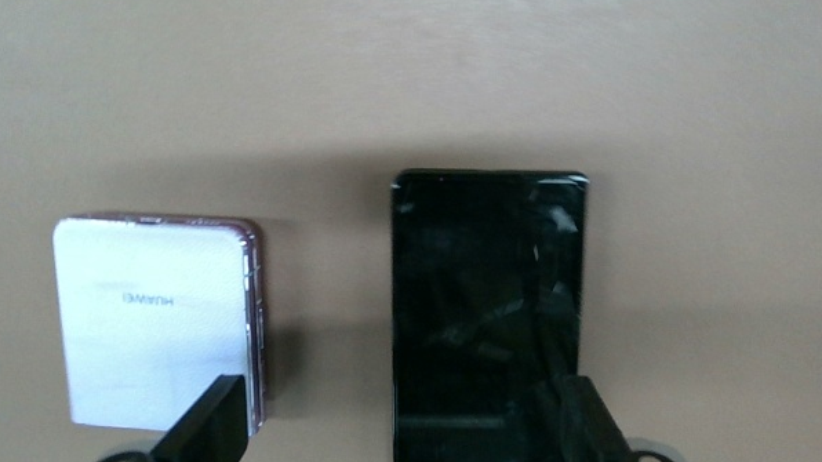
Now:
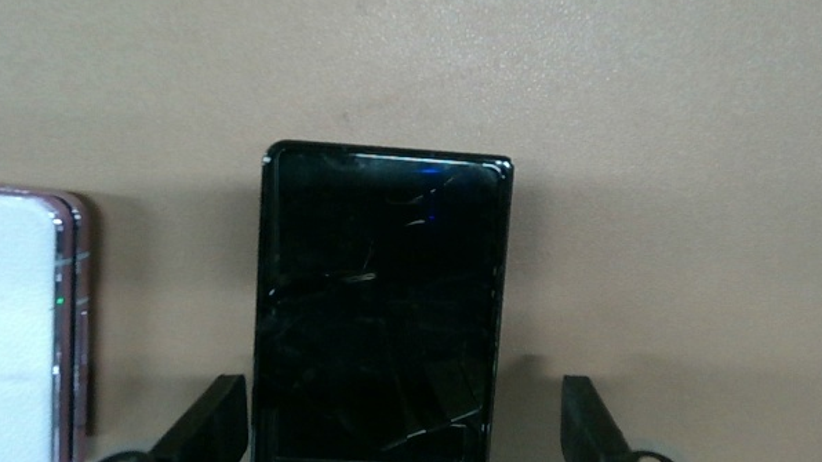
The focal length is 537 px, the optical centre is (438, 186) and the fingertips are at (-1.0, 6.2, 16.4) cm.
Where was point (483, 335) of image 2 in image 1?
[570, 308]
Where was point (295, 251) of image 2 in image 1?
[422, 256]
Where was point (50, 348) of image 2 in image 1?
[245, 338]
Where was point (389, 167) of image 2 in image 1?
[493, 187]
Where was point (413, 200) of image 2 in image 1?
[512, 211]
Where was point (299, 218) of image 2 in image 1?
[425, 231]
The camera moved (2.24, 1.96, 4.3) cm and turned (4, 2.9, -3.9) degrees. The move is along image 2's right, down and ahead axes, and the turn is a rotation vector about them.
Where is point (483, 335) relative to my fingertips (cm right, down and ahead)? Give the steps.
Same point in image 1: (570, 308)
Lens distortion: small
Without the rotation = (570, 308) rotated by (-4, -2.9, 3.9) degrees = (534, 354)
Shift in x = 534 - 483 = 51 px
Pixels from centre = 534 - 438 = 96 px
Depth = (focal length * move right - pixels from centre * move ahead) / shift = (537 * 2.24 - 96 * 4.3) / 51 = (1202.88 - 412.8) / 51 = 790.08 / 51 = 15.5 cm
Right of the camera = (x - centre x) * depth / focal length = (483 - 438) * 15.5 / 537 = 1.3 cm
Down from the camera = (y - centre y) * depth / focal length = (335 - 186) * 15.5 / 537 = 4.3 cm
Offset = (right, down, depth) - fingertips = (1.3, 4.3, 15.5) - (-1.0, 6.2, 16.4) = (2.3, -1.9, -0.9) cm
If I closed now, would that point be between the fingertips? no
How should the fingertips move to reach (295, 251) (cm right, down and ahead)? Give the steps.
Same point in image 1: (422, 256)
Lens distortion: small
Without the rotation = (422, 256) rotated by (-4, -2.9, 3.9) degrees = (388, 293)
Shift in x = 388 - 295 = 93 px
Pixels from centre = 388 - 438 = -50 px
Depth = (focal length * move right - pixels from centre * move ahead) / shift = (537 * 2.24 - (-50) * 4.3) / 93 = (1202.88 - (-215)) / 93 = 1417.88 / 93 = 15.2 cm
Right of the camera = (x - centre x) * depth / focal length = (295 - 438) * 15.2 / 537 = -4.0 cm
Down from the camera = (y - centre y) * depth / focal length = (251 - 186) * 15.2 / 537 = 1.8 cm
Offset = (right, down, depth) - fingertips = (-4.0, 1.8, 15.2) - (-1.0, 6.2, 16.4) = (-3.0, -4.4, -1.2) cm
If I closed now, would that point be between the fingertips? no
